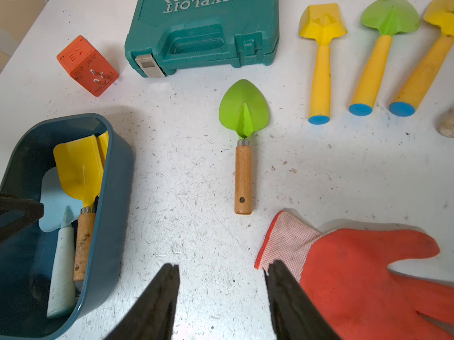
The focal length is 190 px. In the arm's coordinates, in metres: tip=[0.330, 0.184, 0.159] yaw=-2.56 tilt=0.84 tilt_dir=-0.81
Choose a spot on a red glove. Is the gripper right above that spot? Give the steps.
Red glove: pixel (361, 279)
Where the gripper would land: (243, 256)
Error right in the picture ≈ 0.115 m
Error up in the picture ≈ -0.016 m
Picture right, in the arm's axes = (cos(yaw), sin(yaw)) = (cos(-2.56), sin(-2.56)) = (-0.836, -0.549)
Picture up, in the arm's axes = (-sin(yaw), cos(yaw)) = (0.549, -0.836)
Move = error right × picture right + error up × picture up = 0.115 × (-0.836, -0.549) + (-0.016) × (0.549, -0.836) = (-0.105, -0.050) m
Goal = tip + move = (0.330, 0.184) + (-0.105, -0.050) = (0.225, 0.134) m
Distance to move = √((-0.105)² + (-0.050)²) = 0.116 m
Lined up (within 0.02 m)? 0.116 ≥ 0.02, so no
